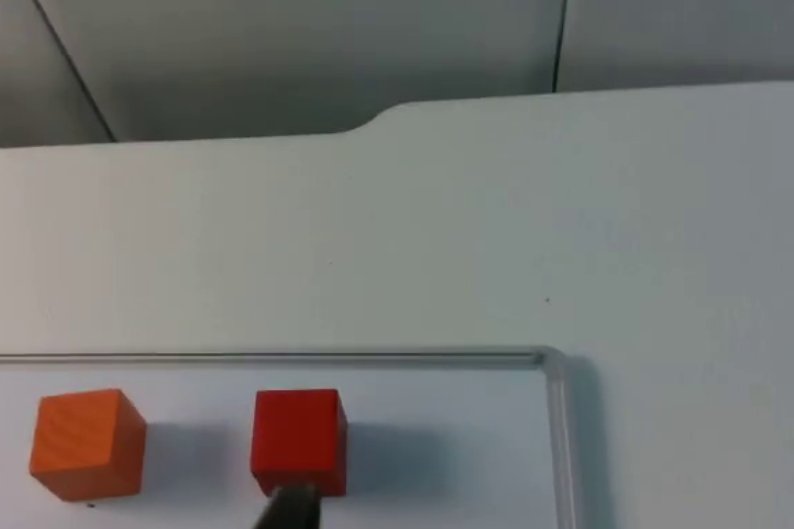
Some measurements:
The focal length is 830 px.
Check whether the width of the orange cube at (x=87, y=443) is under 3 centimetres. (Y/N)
N
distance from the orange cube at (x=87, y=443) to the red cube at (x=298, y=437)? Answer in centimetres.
12.4 centimetres
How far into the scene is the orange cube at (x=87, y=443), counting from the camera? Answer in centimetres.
48.8 centimetres
